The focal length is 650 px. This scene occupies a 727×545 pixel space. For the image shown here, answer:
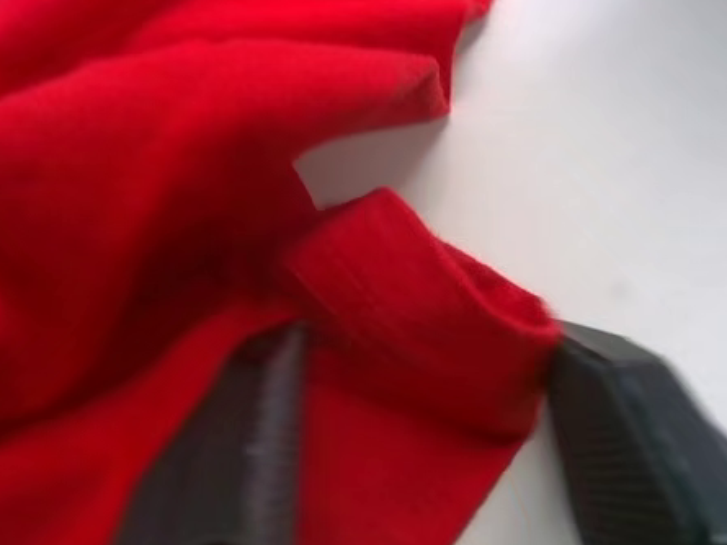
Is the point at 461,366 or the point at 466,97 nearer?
the point at 461,366

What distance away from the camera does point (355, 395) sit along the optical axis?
93mm

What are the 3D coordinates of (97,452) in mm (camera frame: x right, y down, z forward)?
(-35, 24, 84)

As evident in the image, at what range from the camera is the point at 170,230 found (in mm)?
89

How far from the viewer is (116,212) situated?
80 millimetres

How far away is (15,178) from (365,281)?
0.04 meters

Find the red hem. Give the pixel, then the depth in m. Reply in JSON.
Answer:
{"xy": [417, 314], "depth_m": 0.088}

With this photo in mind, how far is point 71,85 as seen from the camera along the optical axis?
0.253 ft

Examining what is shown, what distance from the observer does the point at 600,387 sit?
0.07 metres

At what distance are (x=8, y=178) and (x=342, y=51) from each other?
49mm

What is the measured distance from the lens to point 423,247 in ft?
0.30

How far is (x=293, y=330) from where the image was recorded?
8.2cm

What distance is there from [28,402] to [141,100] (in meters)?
0.04

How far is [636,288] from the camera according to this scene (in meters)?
0.11

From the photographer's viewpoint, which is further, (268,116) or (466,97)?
(466,97)

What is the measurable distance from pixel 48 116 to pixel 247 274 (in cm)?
3.5

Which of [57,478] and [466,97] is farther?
[466,97]

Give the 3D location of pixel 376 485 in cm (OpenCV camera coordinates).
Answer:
(0.2, 3.0, 8.9)
